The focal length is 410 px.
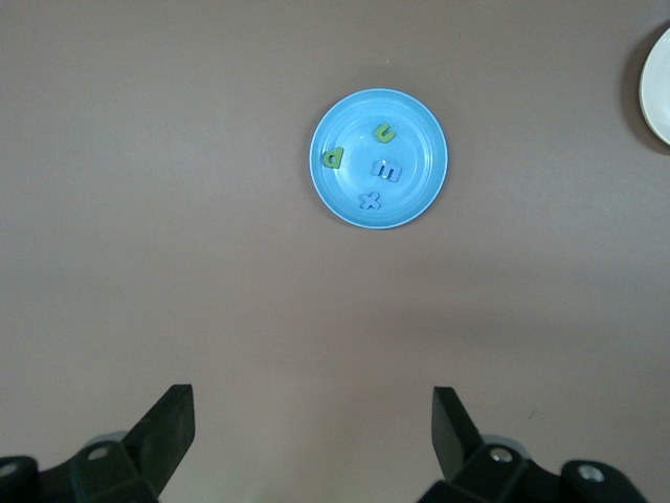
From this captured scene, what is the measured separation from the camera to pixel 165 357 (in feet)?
2.173

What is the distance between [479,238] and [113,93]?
599 millimetres

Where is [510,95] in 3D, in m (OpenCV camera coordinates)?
(0.254, -0.237, 0.596)

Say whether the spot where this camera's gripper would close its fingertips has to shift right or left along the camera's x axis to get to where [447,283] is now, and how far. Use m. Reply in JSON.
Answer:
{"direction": "right", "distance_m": 0.181}

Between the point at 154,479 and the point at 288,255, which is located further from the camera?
the point at 288,255

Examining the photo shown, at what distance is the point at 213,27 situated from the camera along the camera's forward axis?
0.593 m

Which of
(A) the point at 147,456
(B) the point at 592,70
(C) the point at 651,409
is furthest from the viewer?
(C) the point at 651,409

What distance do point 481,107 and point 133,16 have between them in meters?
0.531

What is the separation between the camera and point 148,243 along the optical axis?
63.7 centimetres

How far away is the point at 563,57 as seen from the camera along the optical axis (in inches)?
23.12

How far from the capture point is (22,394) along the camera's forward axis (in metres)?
0.676

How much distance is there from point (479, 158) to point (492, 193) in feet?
0.182

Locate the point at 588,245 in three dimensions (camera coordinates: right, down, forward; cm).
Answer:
(38.7, -1.6, 62.2)

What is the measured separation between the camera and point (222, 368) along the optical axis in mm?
662

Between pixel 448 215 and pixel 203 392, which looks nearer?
pixel 448 215

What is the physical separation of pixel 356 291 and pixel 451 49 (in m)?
0.387

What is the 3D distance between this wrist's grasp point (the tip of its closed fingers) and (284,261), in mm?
481

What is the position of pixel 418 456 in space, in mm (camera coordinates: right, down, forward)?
(133, 335, 675)

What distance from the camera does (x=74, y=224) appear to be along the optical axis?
0.636m

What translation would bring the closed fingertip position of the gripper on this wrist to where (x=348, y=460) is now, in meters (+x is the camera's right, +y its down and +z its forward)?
(0.027, 0.281, 0.515)

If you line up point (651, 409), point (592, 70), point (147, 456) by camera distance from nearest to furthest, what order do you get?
point (147, 456) → point (592, 70) → point (651, 409)

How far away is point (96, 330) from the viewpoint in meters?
0.658

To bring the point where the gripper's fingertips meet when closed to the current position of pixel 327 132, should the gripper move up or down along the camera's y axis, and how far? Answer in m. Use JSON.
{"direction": "up", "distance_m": 0.243}

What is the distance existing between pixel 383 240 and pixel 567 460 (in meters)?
0.481

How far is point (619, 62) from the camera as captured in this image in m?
0.586

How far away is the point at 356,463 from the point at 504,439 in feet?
0.814
